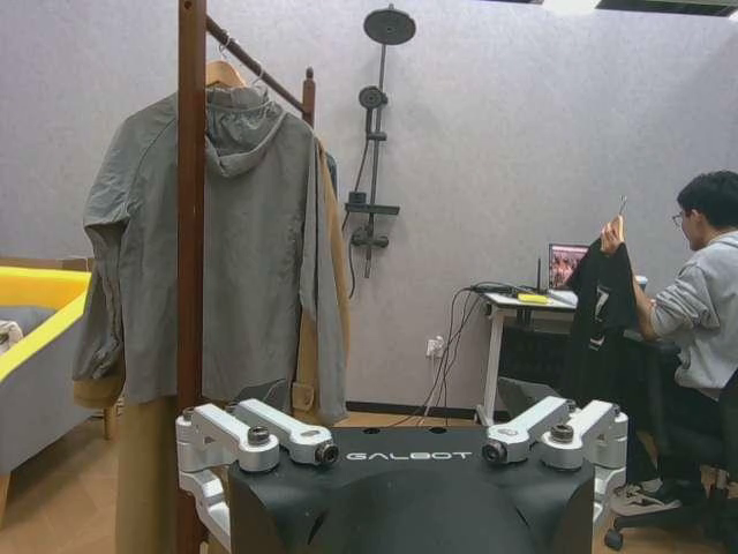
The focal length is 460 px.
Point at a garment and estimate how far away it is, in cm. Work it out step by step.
Position in the image: (695, 311)
Endpoints: (694, 254), (694, 387)
Span in the image = 387 − 254 = 133 px
Actual span ≈ 41.5 cm
Distance from the camera = focal length × actual span ÷ span in the image = 460 × 41.5 ÷ 133 = 143.5 cm
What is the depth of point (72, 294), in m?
1.989
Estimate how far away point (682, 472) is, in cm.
169.4
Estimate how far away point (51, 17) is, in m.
2.299
